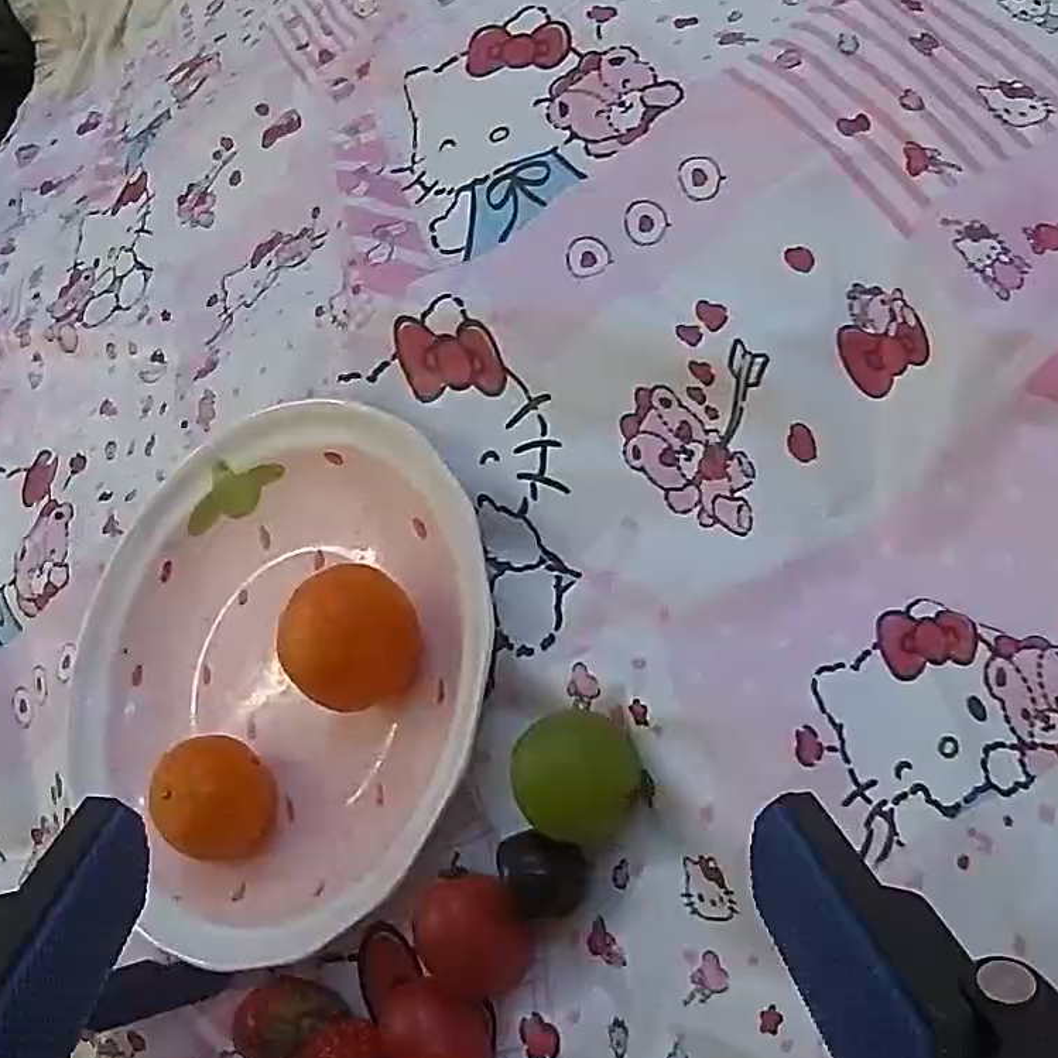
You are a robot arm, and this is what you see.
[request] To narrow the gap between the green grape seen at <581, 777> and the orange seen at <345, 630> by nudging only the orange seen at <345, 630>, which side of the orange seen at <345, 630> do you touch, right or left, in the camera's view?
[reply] left
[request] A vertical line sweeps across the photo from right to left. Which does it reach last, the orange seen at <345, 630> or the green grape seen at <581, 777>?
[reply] the orange
